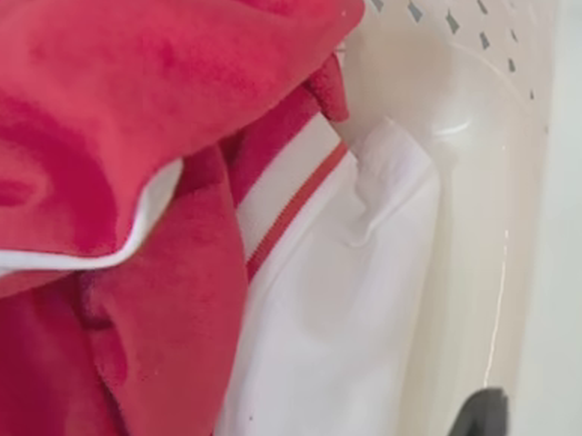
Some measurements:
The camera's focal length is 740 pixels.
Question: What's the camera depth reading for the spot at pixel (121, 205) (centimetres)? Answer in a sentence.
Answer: It's 16.4 cm away.

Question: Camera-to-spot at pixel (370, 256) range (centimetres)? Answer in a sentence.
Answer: Its depth is about 20.8 cm.

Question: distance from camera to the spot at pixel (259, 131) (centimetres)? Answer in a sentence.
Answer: It's roughly 19.4 cm from the lens.

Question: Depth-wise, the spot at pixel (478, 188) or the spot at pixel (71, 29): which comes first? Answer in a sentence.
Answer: The closer one is the spot at pixel (71, 29).

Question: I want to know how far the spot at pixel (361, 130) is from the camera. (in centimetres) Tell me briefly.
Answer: Roughly 20.9 cm from the viewpoint.

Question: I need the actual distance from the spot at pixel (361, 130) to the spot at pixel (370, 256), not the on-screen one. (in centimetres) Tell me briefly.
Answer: About 3.4 cm apart.

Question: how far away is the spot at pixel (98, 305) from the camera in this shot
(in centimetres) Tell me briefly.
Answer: Roughly 18.5 cm from the viewpoint.

